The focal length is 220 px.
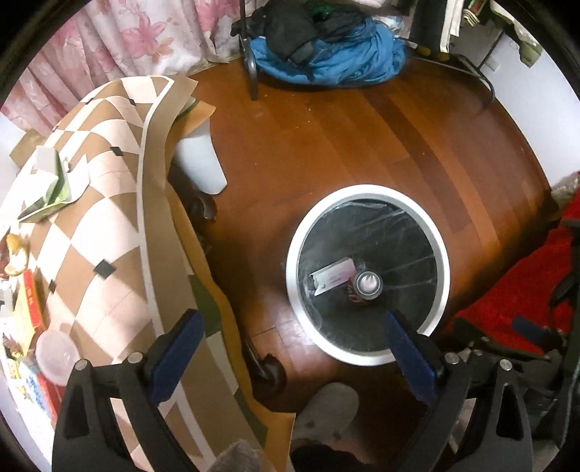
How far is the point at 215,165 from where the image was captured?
47.3 cm

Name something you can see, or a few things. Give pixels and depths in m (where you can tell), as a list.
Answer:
- brown wooden floor (362, 145): 0.629 m
- littered counter (90, 232)

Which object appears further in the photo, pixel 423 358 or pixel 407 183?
pixel 407 183

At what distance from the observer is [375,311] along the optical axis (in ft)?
1.349

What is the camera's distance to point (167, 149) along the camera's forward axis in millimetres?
296

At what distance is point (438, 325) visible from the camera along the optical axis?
518 millimetres

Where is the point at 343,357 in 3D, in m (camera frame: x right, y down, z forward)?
(0.067, 0.141, 0.252)

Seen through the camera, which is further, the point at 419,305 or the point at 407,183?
the point at 407,183

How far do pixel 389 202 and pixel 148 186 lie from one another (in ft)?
1.047

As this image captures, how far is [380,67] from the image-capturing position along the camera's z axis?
0.566 metres

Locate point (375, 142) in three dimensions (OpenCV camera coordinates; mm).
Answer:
(276, -338, 633)

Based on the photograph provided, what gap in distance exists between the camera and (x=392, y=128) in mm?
649

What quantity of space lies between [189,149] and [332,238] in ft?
1.099

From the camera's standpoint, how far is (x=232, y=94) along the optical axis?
26.56 inches

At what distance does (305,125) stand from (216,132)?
0.950 feet

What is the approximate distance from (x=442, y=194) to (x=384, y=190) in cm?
48.3

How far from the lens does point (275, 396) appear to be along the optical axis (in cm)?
48.2
